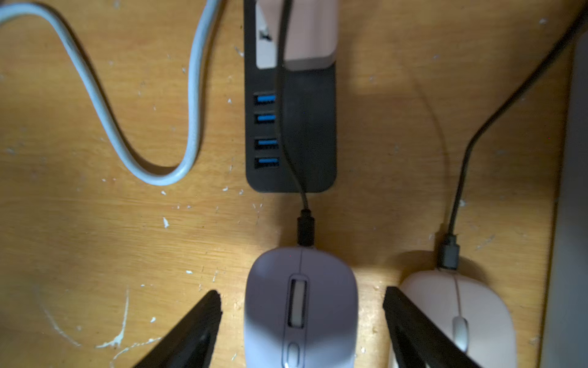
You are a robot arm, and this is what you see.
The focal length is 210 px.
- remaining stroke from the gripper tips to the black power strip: 0.04 m
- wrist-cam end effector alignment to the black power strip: right: 0.00 m, up: 0.06 m
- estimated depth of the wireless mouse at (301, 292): 0.10 m
